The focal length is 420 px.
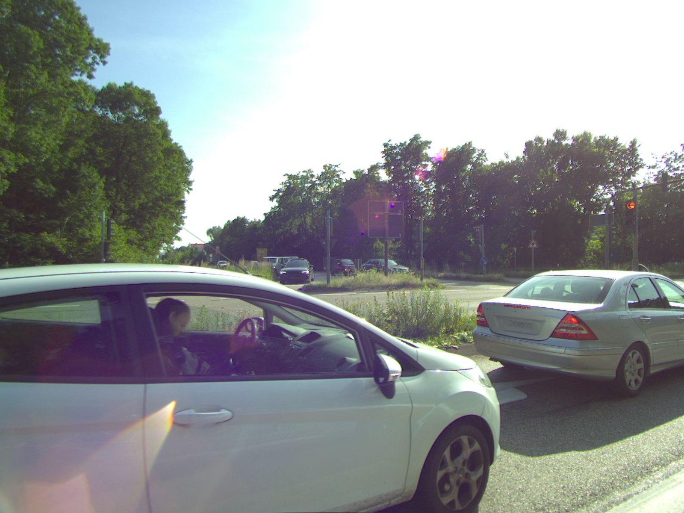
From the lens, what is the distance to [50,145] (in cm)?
3708

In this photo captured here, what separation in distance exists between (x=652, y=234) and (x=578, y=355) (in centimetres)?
5323

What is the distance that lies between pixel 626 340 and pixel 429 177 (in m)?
47.2

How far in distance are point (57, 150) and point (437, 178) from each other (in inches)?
1540

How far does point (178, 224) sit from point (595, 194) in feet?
218

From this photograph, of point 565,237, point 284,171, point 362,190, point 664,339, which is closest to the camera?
point 664,339

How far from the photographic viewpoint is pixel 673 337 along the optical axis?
217 inches

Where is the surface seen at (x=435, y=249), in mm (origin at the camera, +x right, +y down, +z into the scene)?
(10948, -743, 49735)

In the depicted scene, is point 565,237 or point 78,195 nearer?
point 78,195

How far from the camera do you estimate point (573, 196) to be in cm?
4782

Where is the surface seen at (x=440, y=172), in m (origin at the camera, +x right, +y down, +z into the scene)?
(11.12, -9.05, 48.02)

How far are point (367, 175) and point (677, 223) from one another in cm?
3484

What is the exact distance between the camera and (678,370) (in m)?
5.88

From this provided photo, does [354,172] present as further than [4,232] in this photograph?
Yes

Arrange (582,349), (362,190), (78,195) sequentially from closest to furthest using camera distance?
(582,349)
(78,195)
(362,190)

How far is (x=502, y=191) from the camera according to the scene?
44.3m

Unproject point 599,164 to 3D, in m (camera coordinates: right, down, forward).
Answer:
(27.29, -9.42, 45.66)

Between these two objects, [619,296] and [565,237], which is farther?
[565,237]

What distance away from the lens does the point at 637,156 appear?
43462mm

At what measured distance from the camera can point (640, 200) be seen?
1782 inches

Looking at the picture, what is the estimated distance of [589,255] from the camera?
4597 centimetres

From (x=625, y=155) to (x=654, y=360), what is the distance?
45.6 meters

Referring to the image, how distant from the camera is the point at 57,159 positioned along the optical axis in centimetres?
3755
